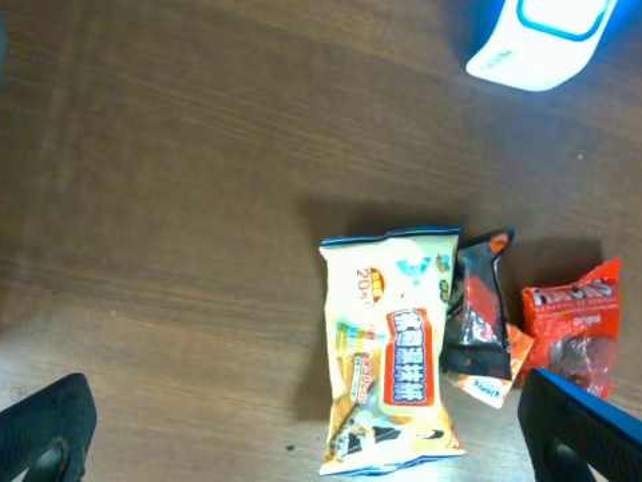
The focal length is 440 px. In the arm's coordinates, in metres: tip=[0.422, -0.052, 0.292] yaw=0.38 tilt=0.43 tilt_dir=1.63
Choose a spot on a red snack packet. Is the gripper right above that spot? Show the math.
Red snack packet: at (571, 312)
Going straight down, the gripper lands at: (260, 263)
Gap right in the picture: about 0.286 m
Gap up in the picture: about -0.042 m
Picture right, in the arm's axes = (cos(yaw), sin(yaw)) = (cos(0.38), sin(0.38)) = (0.929, 0.371)
Picture up, in the arm's axes = (-sin(yaw), cos(yaw)) = (-0.371, 0.929)
Move = gap right * picture right + gap up * picture up = 0.286 * (0.929, 0.371) + (-0.042) * (-0.371, 0.929) = (0.281, 0.067) m
Goal = tip + move = (0.422, -0.052) + (0.281, 0.067) = (0.703, 0.015) m
Distance to move = sqrt(0.281^2 + 0.067^2) = 0.289 m
Lined up (within 0.02 m)? 0.289 >= 0.02, so no
